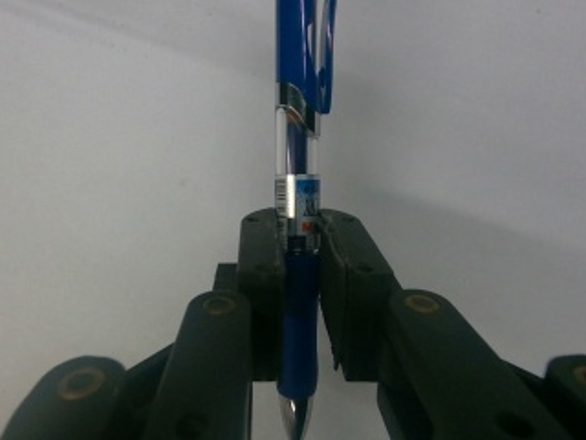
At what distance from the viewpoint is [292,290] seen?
0.300 ft

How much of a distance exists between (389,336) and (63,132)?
0.480 ft

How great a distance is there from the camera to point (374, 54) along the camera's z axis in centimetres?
13.7

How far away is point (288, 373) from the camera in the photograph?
93 mm

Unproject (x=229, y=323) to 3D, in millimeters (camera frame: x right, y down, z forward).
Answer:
(-10, 17, 64)

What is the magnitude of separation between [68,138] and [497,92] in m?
0.16

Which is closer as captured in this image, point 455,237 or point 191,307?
point 191,307

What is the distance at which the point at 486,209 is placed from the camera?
0.435ft

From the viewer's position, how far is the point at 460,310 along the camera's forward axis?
134mm

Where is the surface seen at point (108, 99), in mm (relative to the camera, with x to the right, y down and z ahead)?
(-72, -47, 149)

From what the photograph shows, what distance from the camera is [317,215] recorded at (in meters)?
0.10

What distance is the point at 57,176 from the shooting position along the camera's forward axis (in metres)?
0.15

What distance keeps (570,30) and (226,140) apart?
115 millimetres

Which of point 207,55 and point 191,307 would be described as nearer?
point 191,307

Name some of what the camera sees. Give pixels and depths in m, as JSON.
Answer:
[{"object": "pen", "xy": [297, 239], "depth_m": 0.094}]

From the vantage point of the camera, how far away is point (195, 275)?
144mm

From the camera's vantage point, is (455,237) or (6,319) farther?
(6,319)

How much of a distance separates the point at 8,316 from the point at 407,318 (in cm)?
16.2
